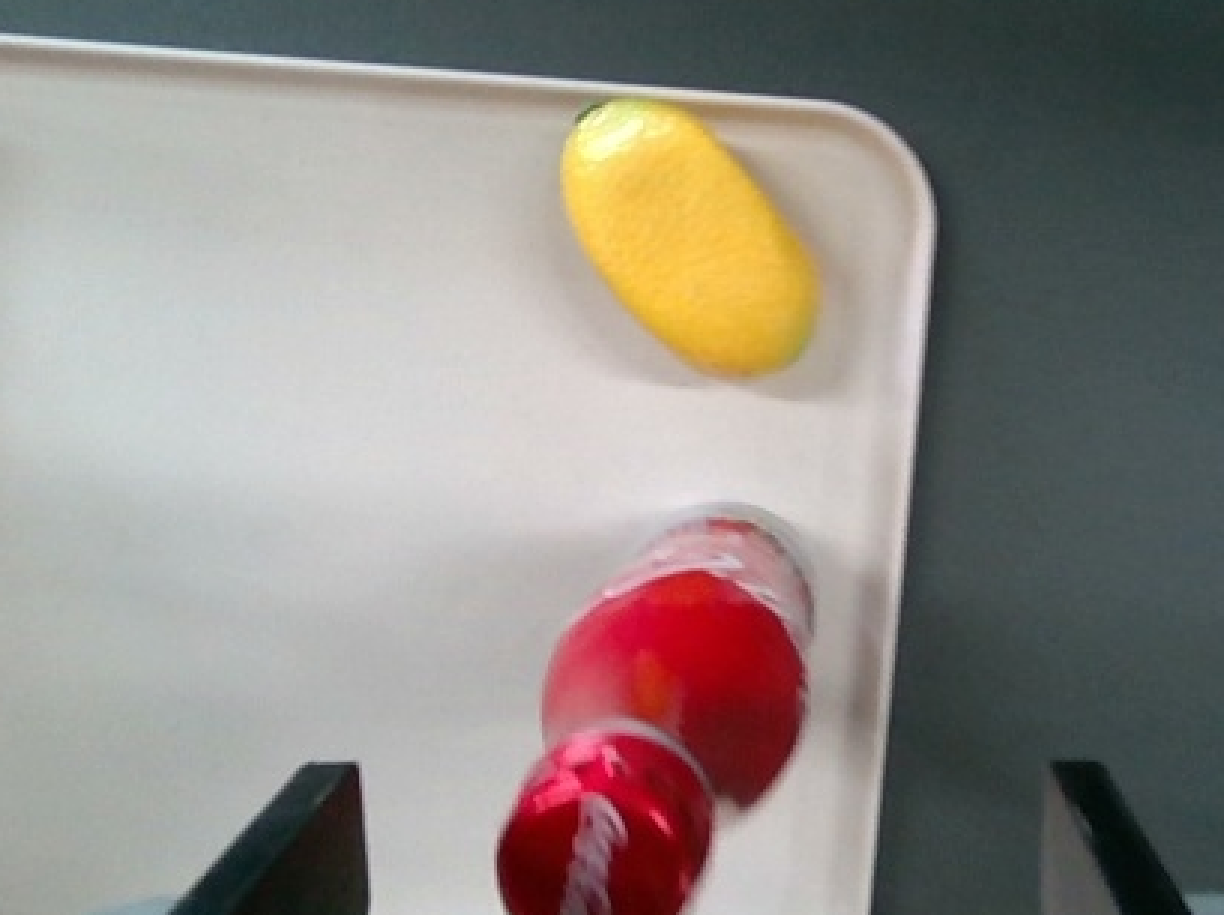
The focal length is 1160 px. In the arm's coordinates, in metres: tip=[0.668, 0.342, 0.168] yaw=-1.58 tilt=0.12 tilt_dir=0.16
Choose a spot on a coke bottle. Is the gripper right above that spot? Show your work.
Coke bottle: at (653, 734)
Where the gripper would land: (705, 733)
Gap right in the picture: about -0.007 m
Gap up in the picture: about 0.001 m
Picture right, in the arm's axes = (cos(yaw), sin(yaw)) = (cos(-1.58), sin(-1.58)) = (-0.009, -1.000)
Picture up, in the arm's axes = (-sin(yaw), cos(yaw)) = (1.000, -0.009)
Move = gap right * picture right + gap up * picture up = -0.007 * (-0.009, -1.000) + 0.001 * (1.000, -0.009) = (0.001, 0.007) m
Target = tip + move = (0.668, 0.342) + (0.001, 0.007) = (0.669, 0.349) m
Distance to move = sqrt(0.001^2 + 0.007^2) = 0.007 m
Lined up (within 0.02 m)? 0.007 < 0.02, so yes
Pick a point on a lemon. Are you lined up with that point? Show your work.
Lemon: at (686, 237)
Where the gripper would land: (705, 733)
Gap right in the picture: about -0.013 m
Gap up in the picture: about 0.091 m
Picture right, in the arm's axes = (cos(yaw), sin(yaw)) = (cos(-1.58), sin(-1.58)) = (-0.009, -1.000)
Picture up, in the arm's axes = (-sin(yaw), cos(yaw)) = (1.000, -0.009)
Move = gap right * picture right + gap up * picture up = -0.013 * (-0.009, -1.000) + 0.091 * (1.000, -0.009) = (0.091, 0.012) m
Target = tip + move = (0.668, 0.342) + (0.091, 0.012) = (0.759, 0.354) m
Distance to move = sqrt(0.091^2 + 0.012^2) = 0.092 m
Lined up (within 0.02 m)? 0.092 >= 0.02, so no
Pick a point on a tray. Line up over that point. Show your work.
Tray: at (243, 566)
Where the gripper would land: (705, 733)
Gap right in the picture: about -0.150 m
Gap up in the picture: about 0.002 m
Picture right, in the arm's axes = (cos(yaw), sin(yaw)) = (cos(-1.58), sin(-1.58)) = (-0.009, -1.000)
Picture up, in the arm's axes = (-sin(yaw), cos(yaw)) = (1.000, -0.009)
Move = gap right * picture right + gap up * picture up = -0.150 * (-0.009, -1.000) + 0.002 * (1.000, -0.009) = (0.003, 0.150) m
Target = tip + move = (0.668, 0.342) + (0.003, 0.150) = (0.671, 0.492) m
Distance to move = sqrt(0.003^2 + 0.150^2) = 0.150 m
Lined up already (within 0.02 m)? 0.150 >= 0.02, so no
